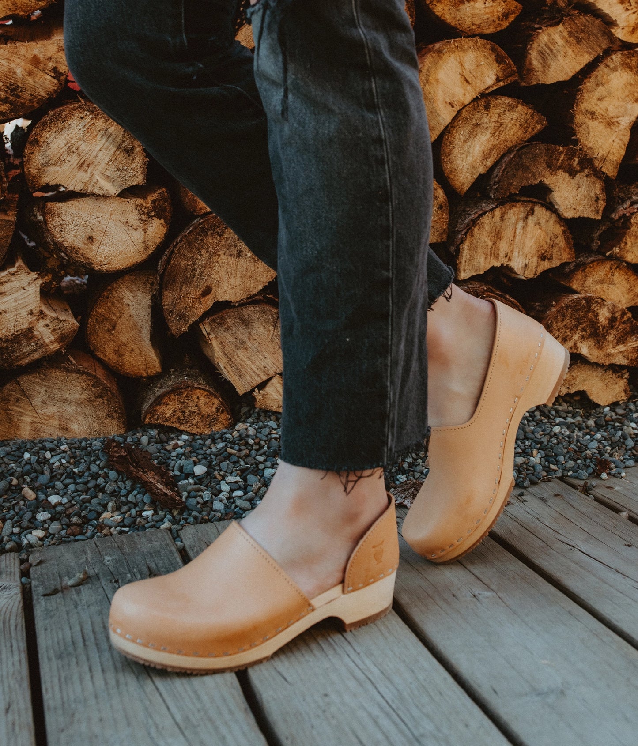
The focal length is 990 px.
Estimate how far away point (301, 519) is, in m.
0.81
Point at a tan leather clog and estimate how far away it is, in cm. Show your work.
Position in the image: (245, 604)
Opposite edges: (111, 635), (395, 567)
Size in the image = sqrt((395 - 111)**2 + (635 - 567)**2) = 292 px
True size ~ 23.2 cm
Distance from the camera = focal length * true size / size in the image = 990 * 23.2 / 292 = 78.7 cm
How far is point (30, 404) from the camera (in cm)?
122.9
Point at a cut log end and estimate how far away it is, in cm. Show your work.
Position in the image: (243, 344)
Opposite edges: (222, 311), (266, 380)
Size in the image = sqrt((266 - 222)**2 + (380 - 311)**2) = 82 px
True size ~ 10.3 cm
Distance from the camera = focal length * true size / size in the image = 990 * 10.3 / 82 = 124.4 cm
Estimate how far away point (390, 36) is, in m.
0.72
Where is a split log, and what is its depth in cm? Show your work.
Position in the image: (100, 230)
Opposite edges: (31, 237), (170, 218)
Size in the image = sqrt((170 - 31)**2 + (237 - 218)**2) = 140 px
True size ~ 16.4 cm
Distance from the camera = focal length * true size / size in the image = 990 * 16.4 / 140 = 116.0 cm
